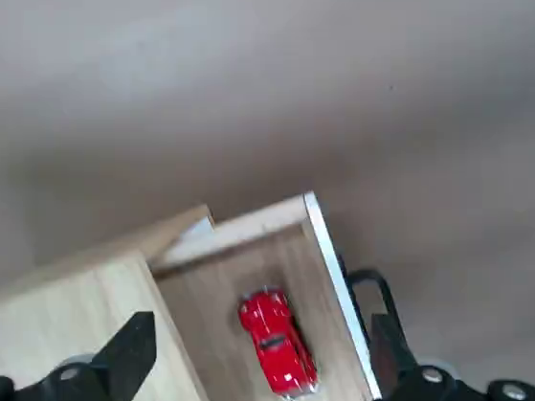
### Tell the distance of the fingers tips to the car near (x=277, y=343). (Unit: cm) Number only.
20.2

